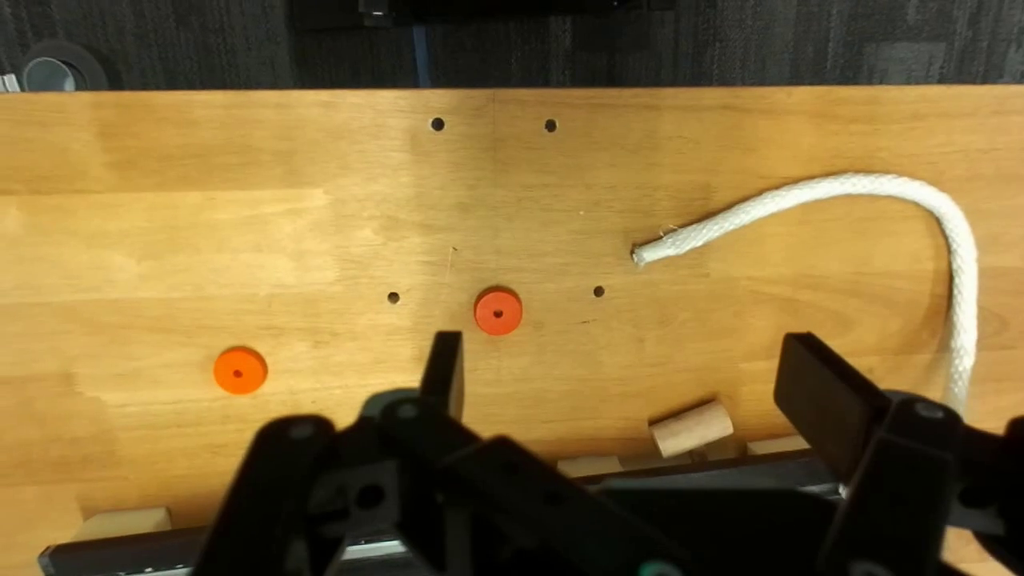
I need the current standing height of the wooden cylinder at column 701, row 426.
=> About 24 millimetres
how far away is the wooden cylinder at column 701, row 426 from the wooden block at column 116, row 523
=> About 481 millimetres
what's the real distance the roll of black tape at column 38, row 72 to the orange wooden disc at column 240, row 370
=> About 956 millimetres
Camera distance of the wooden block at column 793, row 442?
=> About 517 millimetres
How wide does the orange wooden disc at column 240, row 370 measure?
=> About 39 millimetres
